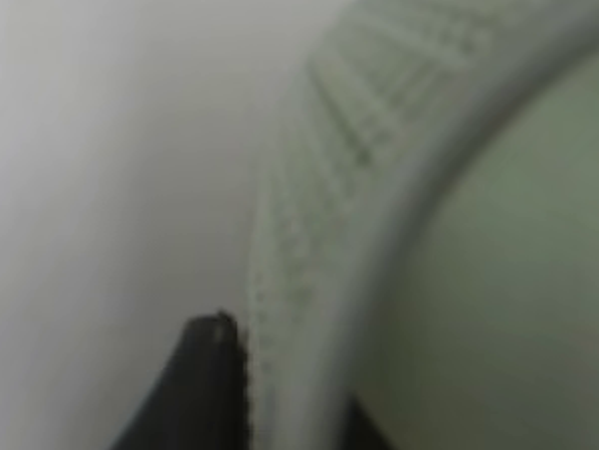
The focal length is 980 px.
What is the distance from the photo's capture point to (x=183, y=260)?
0.20 metres

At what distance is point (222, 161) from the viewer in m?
0.20

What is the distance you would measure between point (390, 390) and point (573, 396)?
0.03m

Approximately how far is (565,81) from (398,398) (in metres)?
0.06

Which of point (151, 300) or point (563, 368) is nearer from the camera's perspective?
point (563, 368)

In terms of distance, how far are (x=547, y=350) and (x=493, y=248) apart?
0.02 metres

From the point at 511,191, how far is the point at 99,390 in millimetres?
95

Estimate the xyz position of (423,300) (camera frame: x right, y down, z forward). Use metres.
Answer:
(0.021, 0.013, 0.173)

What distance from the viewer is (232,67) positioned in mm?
199

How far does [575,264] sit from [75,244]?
0.10 m

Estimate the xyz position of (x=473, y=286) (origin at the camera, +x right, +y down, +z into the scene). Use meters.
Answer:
(0.030, 0.010, 0.174)

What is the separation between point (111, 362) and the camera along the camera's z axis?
0.680ft

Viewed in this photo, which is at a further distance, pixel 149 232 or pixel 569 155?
pixel 149 232

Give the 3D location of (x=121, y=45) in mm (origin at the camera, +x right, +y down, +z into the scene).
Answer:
(-36, -36, 194)

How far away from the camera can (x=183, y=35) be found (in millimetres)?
196

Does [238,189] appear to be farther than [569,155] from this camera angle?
Yes

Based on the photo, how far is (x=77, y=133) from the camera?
0.20 meters

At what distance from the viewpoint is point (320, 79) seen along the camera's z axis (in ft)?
0.64

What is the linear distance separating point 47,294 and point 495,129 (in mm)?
96

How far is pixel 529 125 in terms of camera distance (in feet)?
0.55

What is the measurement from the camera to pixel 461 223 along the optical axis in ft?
0.56
